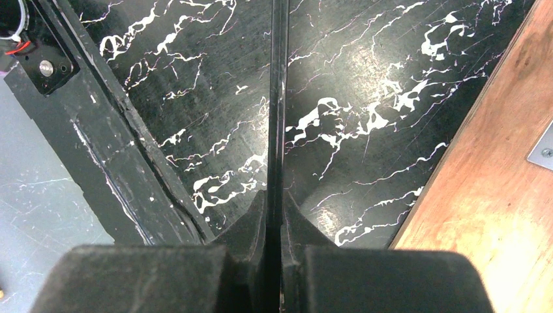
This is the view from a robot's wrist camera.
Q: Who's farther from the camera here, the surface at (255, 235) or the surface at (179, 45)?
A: the surface at (179, 45)
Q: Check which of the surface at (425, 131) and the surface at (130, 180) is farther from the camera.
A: the surface at (130, 180)
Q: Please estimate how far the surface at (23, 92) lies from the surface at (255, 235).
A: 464 millimetres
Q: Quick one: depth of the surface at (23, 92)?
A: 382 millimetres
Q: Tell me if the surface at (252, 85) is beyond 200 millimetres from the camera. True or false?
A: true
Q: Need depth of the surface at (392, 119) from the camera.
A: 290 millimetres
